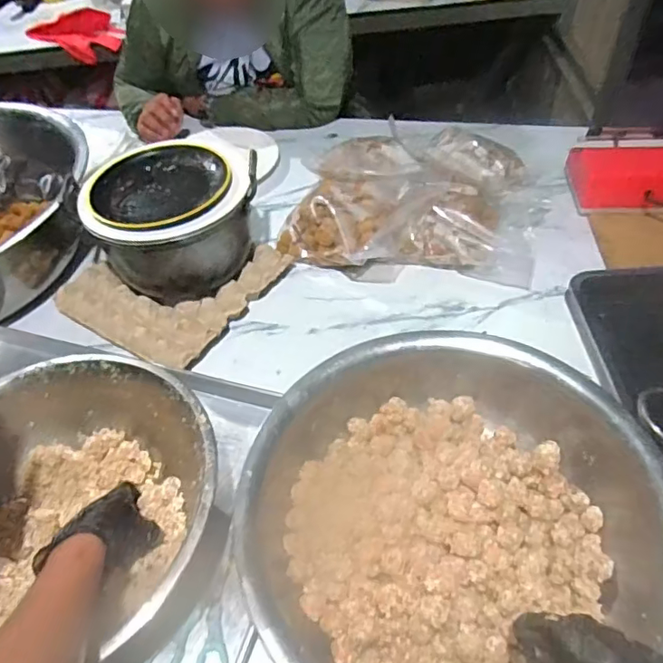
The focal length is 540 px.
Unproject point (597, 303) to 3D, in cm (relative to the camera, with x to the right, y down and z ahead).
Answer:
(39.3, -4.1, 79.6)

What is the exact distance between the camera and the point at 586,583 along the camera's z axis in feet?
1.731

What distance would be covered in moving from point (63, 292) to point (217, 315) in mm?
268

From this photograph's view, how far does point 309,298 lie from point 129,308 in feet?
0.931

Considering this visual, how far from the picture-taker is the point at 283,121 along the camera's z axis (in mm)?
1194

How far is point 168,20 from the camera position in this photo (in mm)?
1109

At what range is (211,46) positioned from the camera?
114.3 cm

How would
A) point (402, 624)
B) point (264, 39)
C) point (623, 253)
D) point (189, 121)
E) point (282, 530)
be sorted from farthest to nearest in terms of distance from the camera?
point (189, 121)
point (264, 39)
point (623, 253)
point (282, 530)
point (402, 624)

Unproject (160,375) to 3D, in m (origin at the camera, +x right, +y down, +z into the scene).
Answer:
(-0.198, 0.051, 0.623)

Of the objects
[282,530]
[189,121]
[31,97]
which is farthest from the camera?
[31,97]

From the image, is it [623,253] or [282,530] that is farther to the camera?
[623,253]

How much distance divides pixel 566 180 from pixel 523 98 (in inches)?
67.51

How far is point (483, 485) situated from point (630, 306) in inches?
17.06

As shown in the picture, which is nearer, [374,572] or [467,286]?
[374,572]

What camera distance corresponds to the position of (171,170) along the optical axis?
84.1 centimetres

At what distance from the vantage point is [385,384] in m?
0.674

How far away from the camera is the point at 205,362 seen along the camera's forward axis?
0.798m

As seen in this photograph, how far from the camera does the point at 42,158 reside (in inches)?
42.84

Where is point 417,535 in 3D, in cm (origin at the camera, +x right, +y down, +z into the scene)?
(8.7, 20.8, 54.8)

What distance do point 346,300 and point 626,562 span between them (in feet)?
1.690

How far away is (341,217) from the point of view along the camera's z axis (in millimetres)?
867

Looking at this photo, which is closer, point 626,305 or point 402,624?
point 402,624

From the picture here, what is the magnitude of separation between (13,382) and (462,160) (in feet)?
2.529
